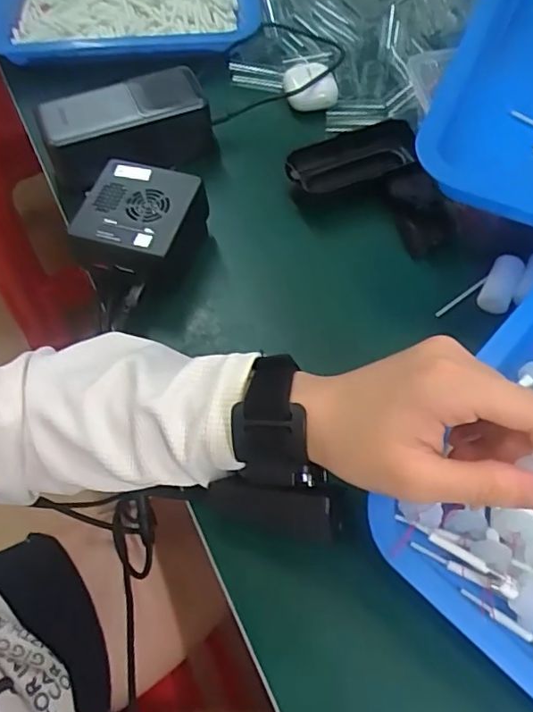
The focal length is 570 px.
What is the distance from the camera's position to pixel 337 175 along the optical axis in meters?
0.455

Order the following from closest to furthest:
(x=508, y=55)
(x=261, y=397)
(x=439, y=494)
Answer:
(x=439, y=494) → (x=261, y=397) → (x=508, y=55)

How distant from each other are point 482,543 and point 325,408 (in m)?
0.104

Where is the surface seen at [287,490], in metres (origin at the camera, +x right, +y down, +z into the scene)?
(0.010, 0.069, 0.291)

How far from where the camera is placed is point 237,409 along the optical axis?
27.1 cm

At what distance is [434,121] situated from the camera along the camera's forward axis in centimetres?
35.8

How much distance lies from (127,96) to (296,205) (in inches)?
6.13

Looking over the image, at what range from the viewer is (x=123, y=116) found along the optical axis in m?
0.429

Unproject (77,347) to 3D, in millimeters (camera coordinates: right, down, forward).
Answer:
(-117, -6, 356)

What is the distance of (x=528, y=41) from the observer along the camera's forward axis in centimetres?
44.4

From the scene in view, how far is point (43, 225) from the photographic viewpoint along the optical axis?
4.124ft

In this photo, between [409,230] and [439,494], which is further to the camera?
[409,230]

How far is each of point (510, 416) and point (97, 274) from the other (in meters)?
0.289

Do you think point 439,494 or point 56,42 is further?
point 56,42

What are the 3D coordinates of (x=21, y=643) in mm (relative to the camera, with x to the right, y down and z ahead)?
(-186, 218, 436)

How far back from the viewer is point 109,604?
1.617 ft

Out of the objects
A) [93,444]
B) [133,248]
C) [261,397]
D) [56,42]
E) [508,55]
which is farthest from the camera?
[56,42]

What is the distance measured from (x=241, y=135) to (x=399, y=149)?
0.131 m

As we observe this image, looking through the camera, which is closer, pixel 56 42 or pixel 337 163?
pixel 337 163

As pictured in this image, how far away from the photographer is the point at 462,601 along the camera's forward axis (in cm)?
28.3

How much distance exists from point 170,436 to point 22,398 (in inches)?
3.88

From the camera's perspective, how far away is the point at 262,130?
0.476 meters

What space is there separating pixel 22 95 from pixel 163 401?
1.250 ft
